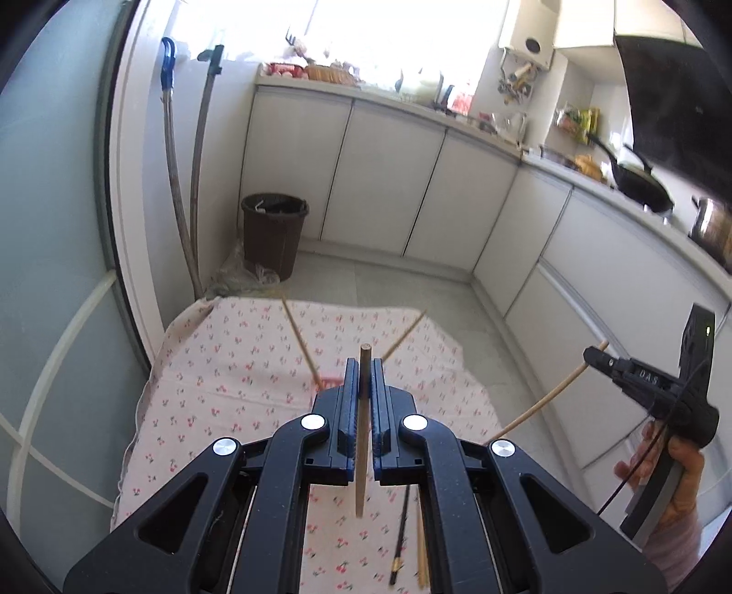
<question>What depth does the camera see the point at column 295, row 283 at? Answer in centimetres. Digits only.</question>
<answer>111.6</answer>
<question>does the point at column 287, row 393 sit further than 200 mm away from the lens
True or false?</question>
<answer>True.</answer>
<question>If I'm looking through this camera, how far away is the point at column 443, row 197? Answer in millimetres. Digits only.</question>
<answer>1179</answer>
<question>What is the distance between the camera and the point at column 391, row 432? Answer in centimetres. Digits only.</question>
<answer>7.5</answer>
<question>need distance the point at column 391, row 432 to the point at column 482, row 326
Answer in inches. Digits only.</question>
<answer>49.6</answer>
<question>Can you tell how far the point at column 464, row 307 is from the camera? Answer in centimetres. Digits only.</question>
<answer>129.7</answer>
